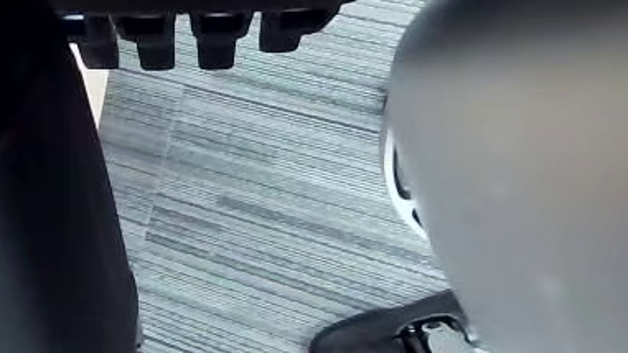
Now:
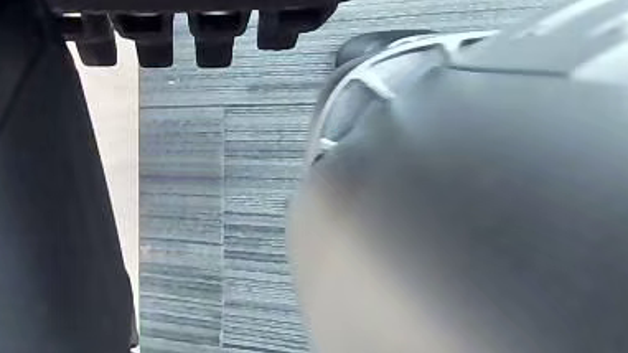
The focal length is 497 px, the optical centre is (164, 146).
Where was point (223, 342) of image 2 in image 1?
hidden
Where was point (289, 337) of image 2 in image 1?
[188, 333]
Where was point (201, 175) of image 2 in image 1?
[144, 149]
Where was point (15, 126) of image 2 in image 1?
on the gripper
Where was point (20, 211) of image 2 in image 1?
on the gripper
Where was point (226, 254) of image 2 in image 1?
[147, 235]
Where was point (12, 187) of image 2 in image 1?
on the gripper
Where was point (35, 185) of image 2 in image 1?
on the gripper
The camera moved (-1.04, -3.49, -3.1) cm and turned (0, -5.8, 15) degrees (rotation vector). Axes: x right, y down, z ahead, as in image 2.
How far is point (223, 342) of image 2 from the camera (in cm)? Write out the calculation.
In image 1: hidden, so can't triangulate
Depth by eye ≈ 62.6 cm
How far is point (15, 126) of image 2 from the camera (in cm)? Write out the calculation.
In image 1: it moves with the camera, so can't triangulate
Depth by eye ≈ 5.4 cm
